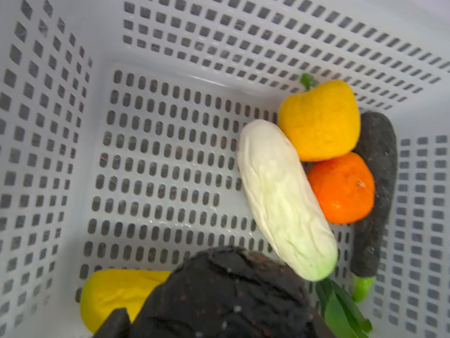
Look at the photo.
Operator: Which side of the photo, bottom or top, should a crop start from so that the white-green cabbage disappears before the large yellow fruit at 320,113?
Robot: bottom
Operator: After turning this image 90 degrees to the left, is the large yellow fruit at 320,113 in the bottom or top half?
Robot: top
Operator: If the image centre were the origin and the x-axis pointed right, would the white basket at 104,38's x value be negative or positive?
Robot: negative
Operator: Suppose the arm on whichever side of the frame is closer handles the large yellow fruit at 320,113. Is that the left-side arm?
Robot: no
